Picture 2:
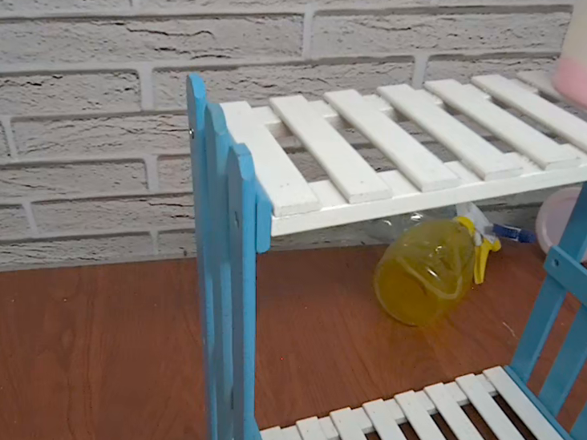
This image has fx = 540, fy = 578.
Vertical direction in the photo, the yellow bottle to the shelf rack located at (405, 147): up.
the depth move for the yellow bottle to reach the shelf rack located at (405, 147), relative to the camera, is closer
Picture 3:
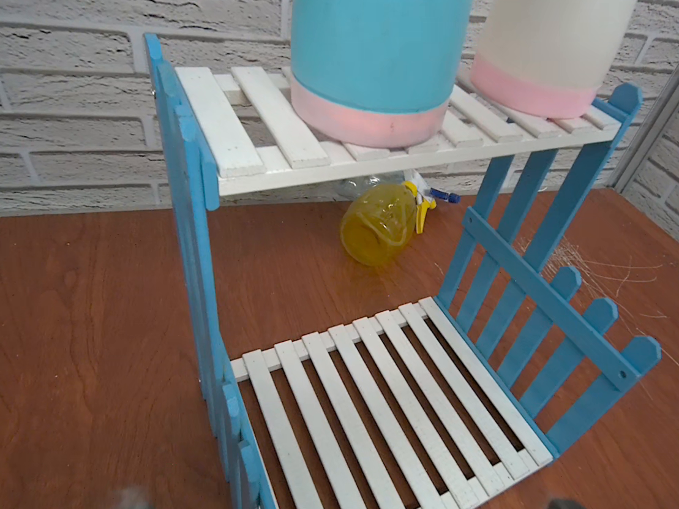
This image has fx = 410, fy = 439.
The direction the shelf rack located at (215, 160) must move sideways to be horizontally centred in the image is right.
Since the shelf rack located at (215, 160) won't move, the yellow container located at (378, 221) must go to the left in the image to meet it.
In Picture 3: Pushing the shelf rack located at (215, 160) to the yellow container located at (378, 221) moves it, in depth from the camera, farther
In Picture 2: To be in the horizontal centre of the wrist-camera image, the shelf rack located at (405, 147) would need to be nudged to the left.
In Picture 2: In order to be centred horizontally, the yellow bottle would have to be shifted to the left.
